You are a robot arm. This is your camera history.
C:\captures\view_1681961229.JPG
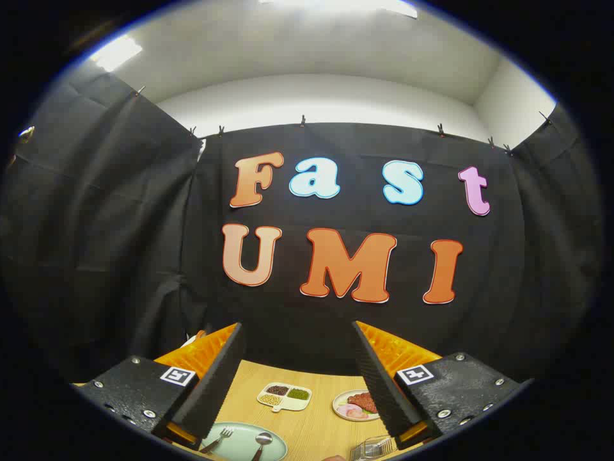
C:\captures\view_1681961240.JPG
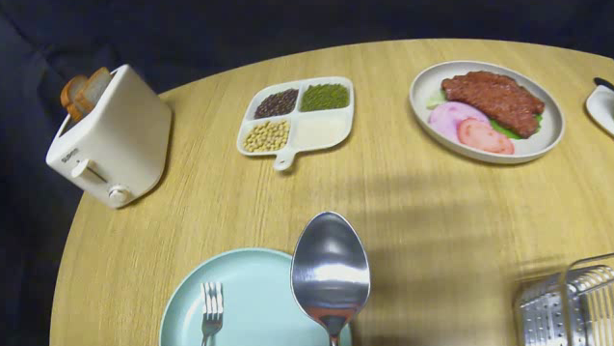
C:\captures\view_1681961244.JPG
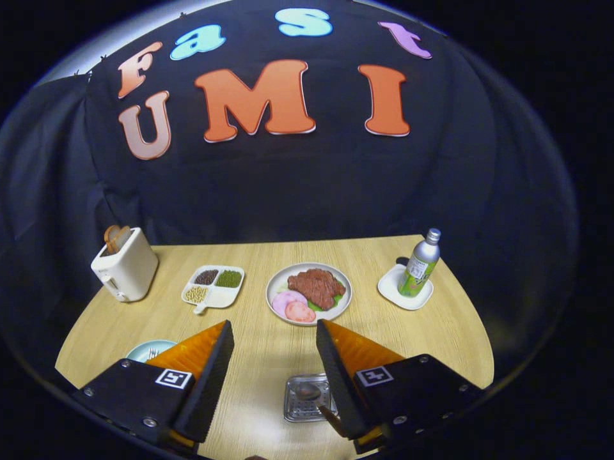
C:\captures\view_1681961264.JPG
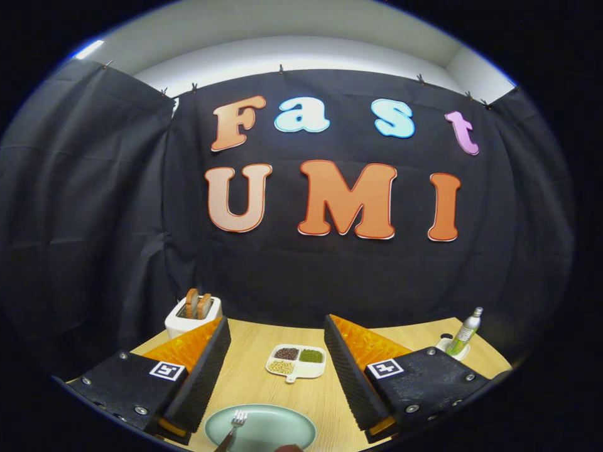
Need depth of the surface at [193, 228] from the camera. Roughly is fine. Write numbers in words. thirty-four inches
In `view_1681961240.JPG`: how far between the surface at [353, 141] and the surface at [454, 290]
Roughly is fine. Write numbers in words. nine inches
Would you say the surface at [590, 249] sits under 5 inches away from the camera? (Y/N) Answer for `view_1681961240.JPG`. N
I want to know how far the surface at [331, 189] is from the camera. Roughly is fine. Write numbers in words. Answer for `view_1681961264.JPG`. twenty-nine inches
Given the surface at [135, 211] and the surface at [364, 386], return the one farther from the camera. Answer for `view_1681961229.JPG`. the surface at [135, 211]
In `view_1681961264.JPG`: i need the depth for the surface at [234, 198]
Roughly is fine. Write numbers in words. thirty-two inches
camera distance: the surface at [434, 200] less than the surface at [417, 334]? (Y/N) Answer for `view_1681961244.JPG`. N
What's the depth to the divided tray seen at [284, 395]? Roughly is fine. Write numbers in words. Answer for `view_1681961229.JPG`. eighteen inches
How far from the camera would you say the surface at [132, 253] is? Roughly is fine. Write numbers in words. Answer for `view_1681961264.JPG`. twenty-six inches
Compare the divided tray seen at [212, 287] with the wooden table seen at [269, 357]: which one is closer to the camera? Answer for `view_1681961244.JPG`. the wooden table
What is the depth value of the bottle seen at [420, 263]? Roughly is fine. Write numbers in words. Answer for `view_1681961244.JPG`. sixteen inches
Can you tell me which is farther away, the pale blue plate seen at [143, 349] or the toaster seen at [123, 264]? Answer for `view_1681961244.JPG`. the toaster
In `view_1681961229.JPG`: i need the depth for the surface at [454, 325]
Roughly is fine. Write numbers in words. twenty-six inches
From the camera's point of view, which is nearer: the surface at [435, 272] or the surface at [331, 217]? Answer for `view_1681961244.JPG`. the surface at [435, 272]
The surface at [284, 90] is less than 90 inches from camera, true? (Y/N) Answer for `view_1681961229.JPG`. Y
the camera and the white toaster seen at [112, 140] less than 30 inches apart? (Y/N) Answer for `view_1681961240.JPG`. Y
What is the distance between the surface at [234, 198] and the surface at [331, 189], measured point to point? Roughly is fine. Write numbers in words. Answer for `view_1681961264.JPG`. sixteen inches
